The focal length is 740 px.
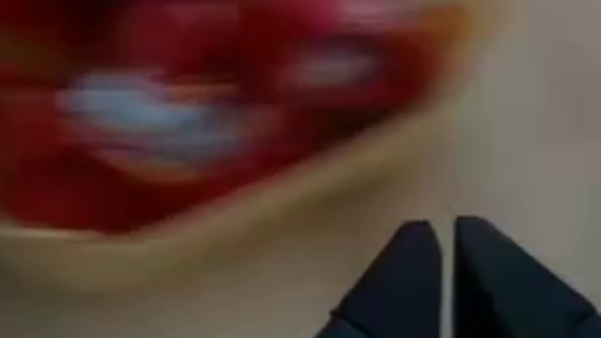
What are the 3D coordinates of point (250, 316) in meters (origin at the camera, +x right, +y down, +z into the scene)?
(-0.014, 0.042, 0.216)

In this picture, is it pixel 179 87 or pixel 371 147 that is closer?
pixel 179 87

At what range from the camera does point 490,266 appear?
0.09 m

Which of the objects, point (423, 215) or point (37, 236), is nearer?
point (37, 236)

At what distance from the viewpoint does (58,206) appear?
197 mm

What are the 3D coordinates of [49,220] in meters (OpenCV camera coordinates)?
(-0.064, 0.013, 0.197)

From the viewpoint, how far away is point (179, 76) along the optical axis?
0.656 feet

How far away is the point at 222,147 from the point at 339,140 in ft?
0.11

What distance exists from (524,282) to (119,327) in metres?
0.16

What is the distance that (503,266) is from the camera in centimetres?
8.7

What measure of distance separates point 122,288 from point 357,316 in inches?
6.16

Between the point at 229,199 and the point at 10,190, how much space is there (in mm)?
56

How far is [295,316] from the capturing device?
0.22 meters

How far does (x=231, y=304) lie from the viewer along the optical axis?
0.22 meters

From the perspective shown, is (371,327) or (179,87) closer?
(371,327)

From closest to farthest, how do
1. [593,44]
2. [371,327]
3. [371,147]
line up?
[371,327] < [371,147] < [593,44]

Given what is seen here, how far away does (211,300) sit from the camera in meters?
0.22

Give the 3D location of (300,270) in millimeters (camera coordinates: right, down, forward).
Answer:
(0, 30, 223)

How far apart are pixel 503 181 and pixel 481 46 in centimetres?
5.8

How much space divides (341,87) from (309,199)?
0.04 m

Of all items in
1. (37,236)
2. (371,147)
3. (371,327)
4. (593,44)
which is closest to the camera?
(371,327)

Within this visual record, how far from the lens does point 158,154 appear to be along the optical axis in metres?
0.20

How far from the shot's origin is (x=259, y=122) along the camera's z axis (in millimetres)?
204
